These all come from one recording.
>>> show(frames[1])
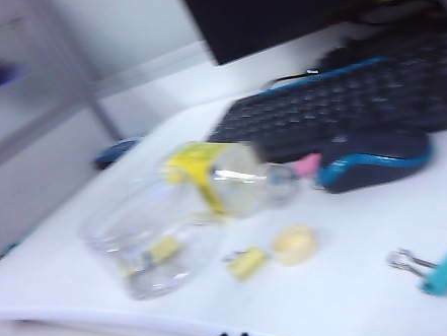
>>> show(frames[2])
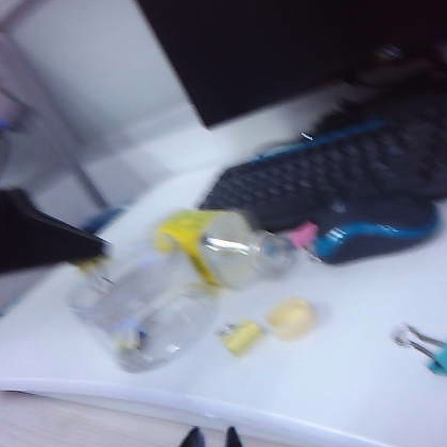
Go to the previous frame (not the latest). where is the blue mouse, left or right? right
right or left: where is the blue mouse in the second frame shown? right
